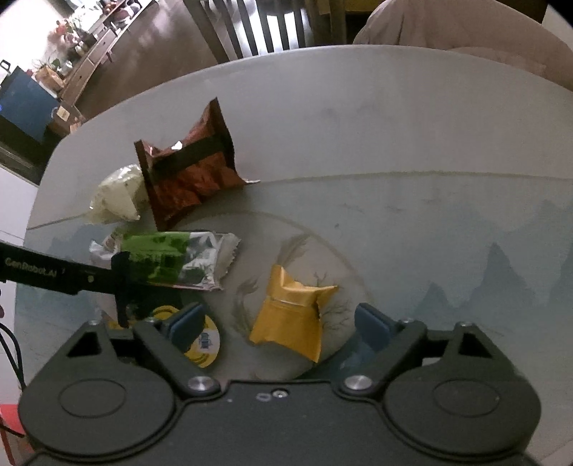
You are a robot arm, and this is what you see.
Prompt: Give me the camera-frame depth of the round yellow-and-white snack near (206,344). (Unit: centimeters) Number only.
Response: 19.4

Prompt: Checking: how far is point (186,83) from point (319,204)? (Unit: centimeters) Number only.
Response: 25.3

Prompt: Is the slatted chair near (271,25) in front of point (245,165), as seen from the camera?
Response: nope

